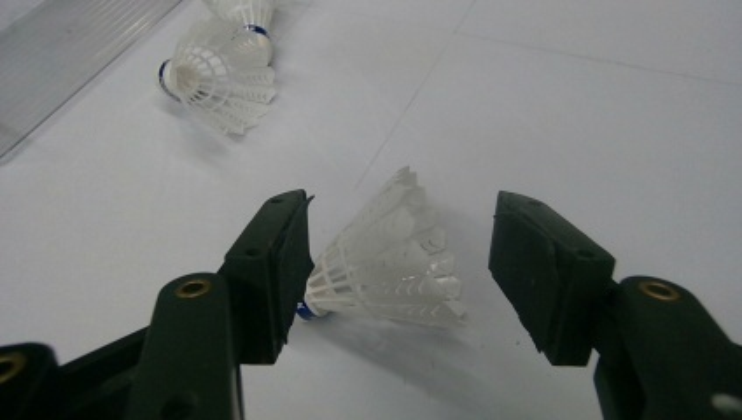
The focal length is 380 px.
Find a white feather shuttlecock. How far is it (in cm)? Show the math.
Location: (217, 74)
Edges: (194, 115), (254, 33)
Size in the image = sqrt((254 - 194)^2 + (115 - 33)^2) = 102 px
Real size: about 6.7 cm
Distance = focal length * real size / size in the image = 380 * 6.7 / 102 = 25.0 cm
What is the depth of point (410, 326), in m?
0.162
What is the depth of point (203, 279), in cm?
7.1
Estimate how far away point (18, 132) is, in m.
0.271
